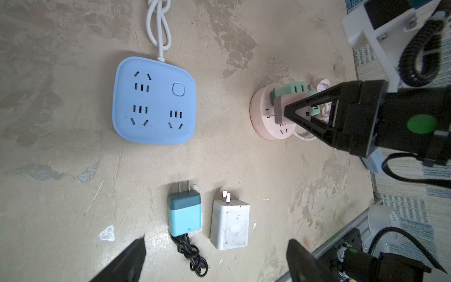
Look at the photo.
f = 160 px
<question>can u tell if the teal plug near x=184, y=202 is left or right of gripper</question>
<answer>left</answer>
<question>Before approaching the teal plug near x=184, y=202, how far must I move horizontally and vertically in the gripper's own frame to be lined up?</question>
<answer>left by 0.045 metres, down by 0.078 metres</answer>
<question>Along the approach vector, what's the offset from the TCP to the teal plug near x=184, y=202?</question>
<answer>around 0.087 metres</answer>
